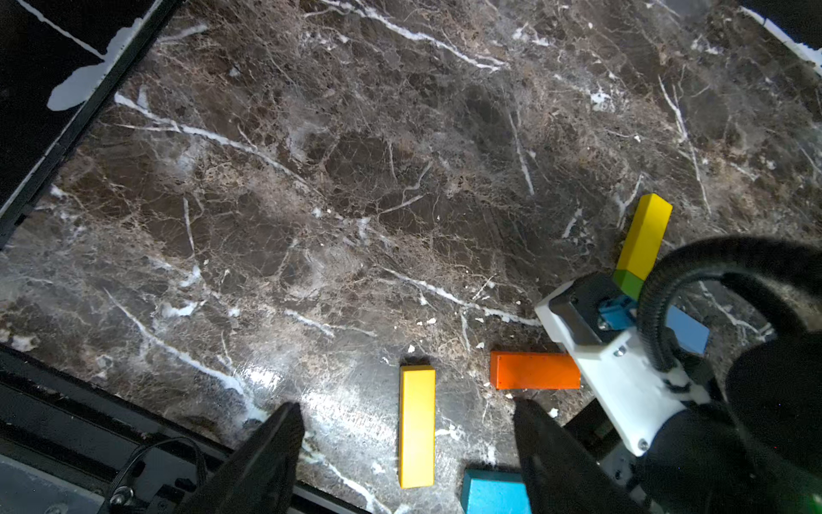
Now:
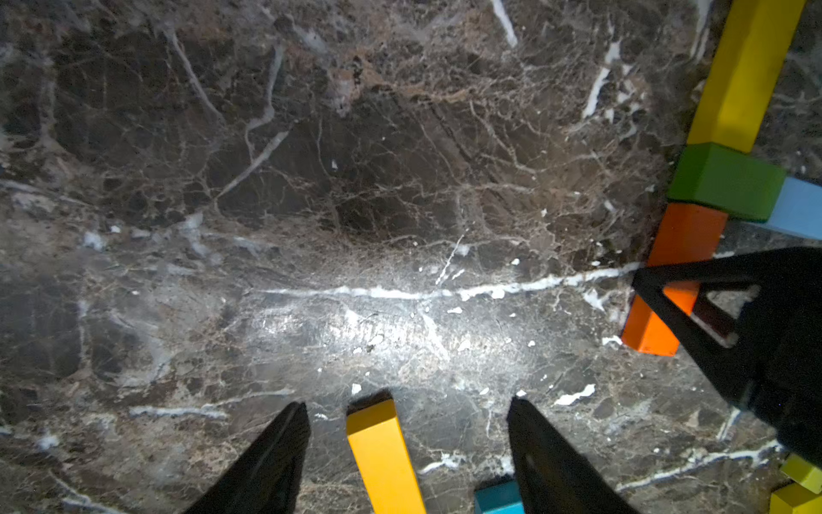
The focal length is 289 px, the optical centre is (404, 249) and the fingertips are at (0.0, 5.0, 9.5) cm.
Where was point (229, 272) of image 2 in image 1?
[370, 251]
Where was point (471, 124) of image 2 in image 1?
[506, 221]
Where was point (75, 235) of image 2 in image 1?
[310, 207]
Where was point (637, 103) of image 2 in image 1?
[590, 240]
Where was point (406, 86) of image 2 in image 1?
[480, 195]
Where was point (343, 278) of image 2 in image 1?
[425, 276]
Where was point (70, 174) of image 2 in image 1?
[322, 181]
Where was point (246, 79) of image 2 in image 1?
[412, 169]
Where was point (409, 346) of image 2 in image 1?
[449, 332]
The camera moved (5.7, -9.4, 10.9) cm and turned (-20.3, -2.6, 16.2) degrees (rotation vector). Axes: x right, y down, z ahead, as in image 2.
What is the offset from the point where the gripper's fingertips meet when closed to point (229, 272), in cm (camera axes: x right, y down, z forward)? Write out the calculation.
Same point in image 1: (370, 251)
Lens distortion: small
With the camera's turn undone = (370, 251) rotated by (20.3, 2.6, -16.2) degrees = (369, 154)
Shift in x = 369 − 229 = 140 px
Pixels from centre = 369 − 404 = -35 px
Depth = (focal length × move right − pixels from centre × move ahead) / shift = (289 × 5.7 − (-35) × 10.9) / 140 = (1647.3 − (-381.5)) / 140 = 2028.8 / 140 = 14.5 cm
Right of the camera = (x − centre x) × depth / focal length = (229 − 404) × 14.5 / 289 = -8.8 cm
Down from the camera = (y − centre y) × depth / focal length = (272 − 249) × 14.5 / 289 = 1.2 cm
Offset = (right, down, depth) − fingertips = (-8.8, 1.2, 14.5) − (0.0, 5.0, 9.5) = (-8.8, -3.8, 5.0) cm
If I closed now, would that point be between the fingertips? no
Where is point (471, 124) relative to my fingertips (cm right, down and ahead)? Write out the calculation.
Same point in image 1: (506, 221)
Lens distortion: small, but non-square pixels can throw off triangulation
Depth by eye ≈ 15.1 cm
Right of the camera ≈ 3.5 cm
Down from the camera ≈ -6.1 cm
Offset = (right, down, depth) − fingertips = (3.5, -6.1, 15.1) − (0.0, 5.0, 9.5) = (3.5, -11.1, 5.6) cm
If I closed now, would that point be between the fingertips? no
